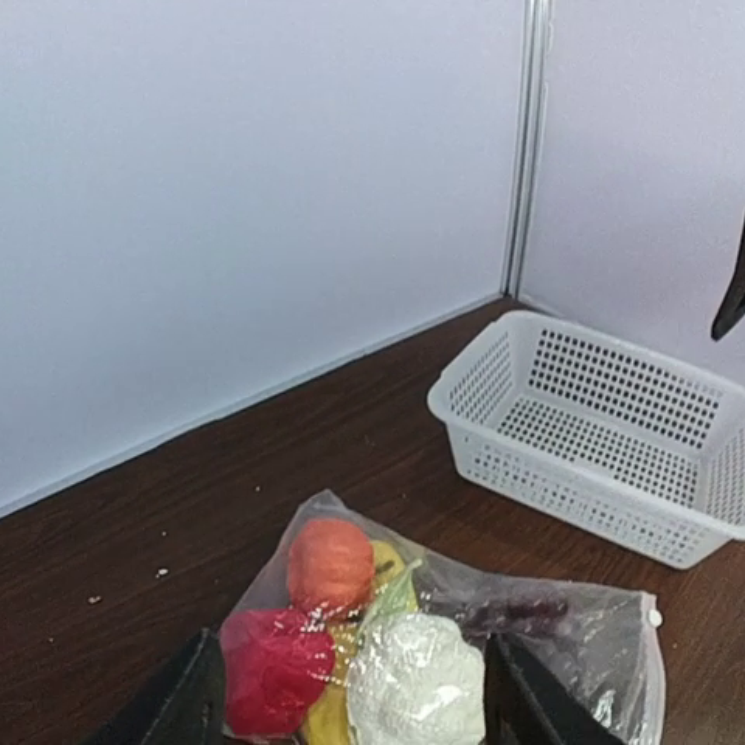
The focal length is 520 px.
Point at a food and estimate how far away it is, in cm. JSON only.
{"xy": [329, 562], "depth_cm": 35.3}
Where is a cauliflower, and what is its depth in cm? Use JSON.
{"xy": [416, 675], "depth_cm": 27.3}
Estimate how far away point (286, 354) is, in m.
0.705
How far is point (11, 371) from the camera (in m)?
0.475
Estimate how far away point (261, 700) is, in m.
0.278
